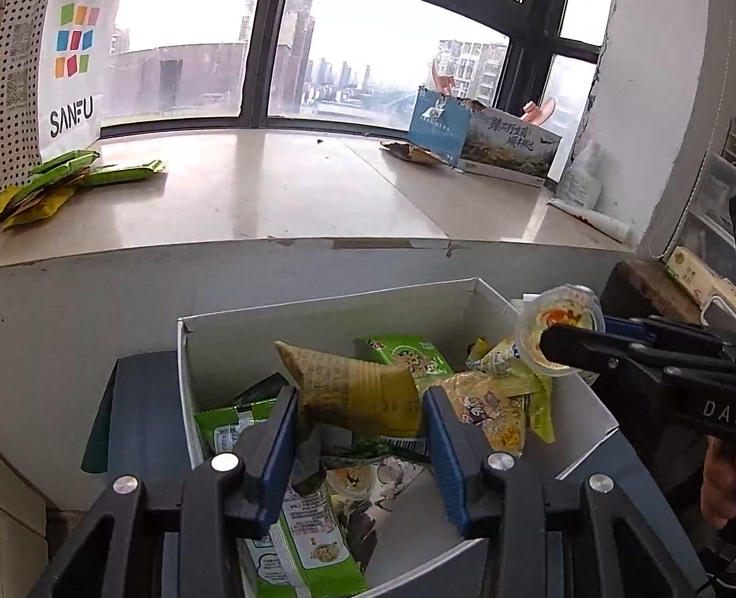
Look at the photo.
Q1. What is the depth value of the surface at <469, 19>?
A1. approximately 0.701 m

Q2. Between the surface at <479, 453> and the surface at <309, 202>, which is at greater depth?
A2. the surface at <309, 202>

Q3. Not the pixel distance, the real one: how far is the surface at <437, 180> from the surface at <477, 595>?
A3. approximately 0.596 m

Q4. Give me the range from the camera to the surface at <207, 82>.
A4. approximately 0.622 m

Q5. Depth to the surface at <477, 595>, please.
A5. approximately 0.195 m

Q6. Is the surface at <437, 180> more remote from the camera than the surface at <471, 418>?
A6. yep

